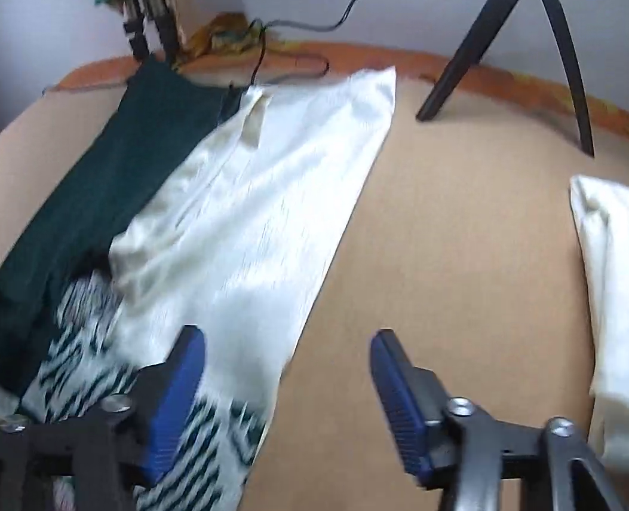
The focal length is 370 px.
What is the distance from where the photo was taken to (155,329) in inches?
7.05

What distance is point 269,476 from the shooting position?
0.485 feet

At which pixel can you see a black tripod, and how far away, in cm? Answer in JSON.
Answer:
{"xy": [498, 6], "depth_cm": 21.0}

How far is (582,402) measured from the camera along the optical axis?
5.77 inches

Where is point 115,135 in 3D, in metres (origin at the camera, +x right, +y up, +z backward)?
(-0.183, 0.110, -0.293)

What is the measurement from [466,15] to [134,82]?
36.5 centimetres

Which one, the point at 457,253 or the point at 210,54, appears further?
the point at 210,54

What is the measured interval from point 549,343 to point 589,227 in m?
0.075

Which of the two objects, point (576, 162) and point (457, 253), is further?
point (576, 162)

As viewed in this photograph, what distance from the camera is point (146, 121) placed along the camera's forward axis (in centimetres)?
30.1

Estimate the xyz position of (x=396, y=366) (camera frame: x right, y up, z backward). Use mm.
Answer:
(23, -30, -97)

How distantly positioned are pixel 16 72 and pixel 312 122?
2.682 feet

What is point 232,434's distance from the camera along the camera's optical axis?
15.1 centimetres

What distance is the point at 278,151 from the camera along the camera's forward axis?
263 millimetres

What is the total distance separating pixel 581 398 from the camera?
0.485 feet

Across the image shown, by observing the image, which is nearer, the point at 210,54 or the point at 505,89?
the point at 505,89

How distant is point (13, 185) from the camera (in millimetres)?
297

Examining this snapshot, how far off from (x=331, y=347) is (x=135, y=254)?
12.6 cm
